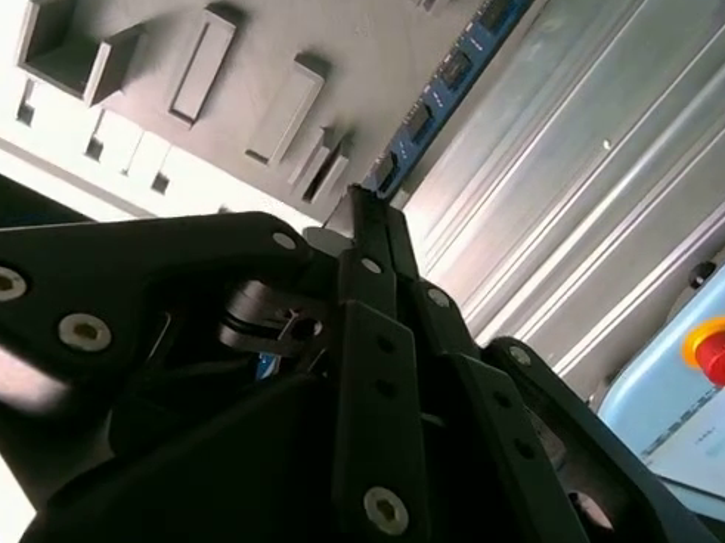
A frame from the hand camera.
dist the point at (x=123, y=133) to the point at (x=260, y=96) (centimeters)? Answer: about 8.2cm
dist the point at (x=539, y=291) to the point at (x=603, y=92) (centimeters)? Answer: about 12.1cm
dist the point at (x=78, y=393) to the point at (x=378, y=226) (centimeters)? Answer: about 9.2cm
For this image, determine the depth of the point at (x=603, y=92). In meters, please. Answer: about 0.299m
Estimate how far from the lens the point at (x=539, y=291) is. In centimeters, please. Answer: about 36.2cm
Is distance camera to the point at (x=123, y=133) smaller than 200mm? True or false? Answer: false
